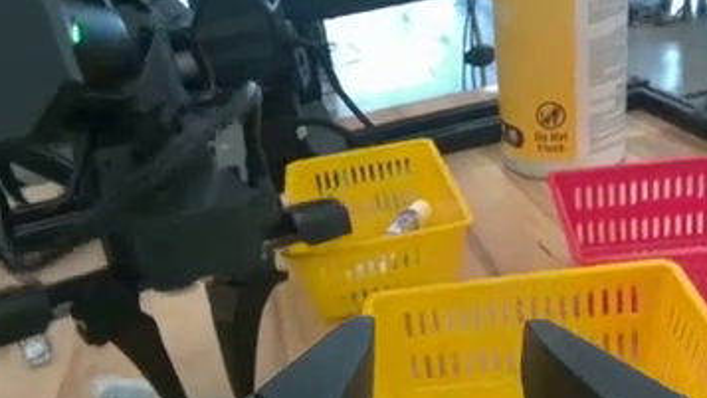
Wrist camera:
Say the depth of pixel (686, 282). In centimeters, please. That's 27.7 cm.
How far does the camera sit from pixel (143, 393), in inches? It's 14.4 in away.
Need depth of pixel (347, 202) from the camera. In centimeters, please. Roughly 50.7 cm.
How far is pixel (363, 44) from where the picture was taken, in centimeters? 400.9 cm from the camera.
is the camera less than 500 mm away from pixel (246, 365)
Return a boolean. True
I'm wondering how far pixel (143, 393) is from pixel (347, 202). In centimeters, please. Looks like 21.1 cm.
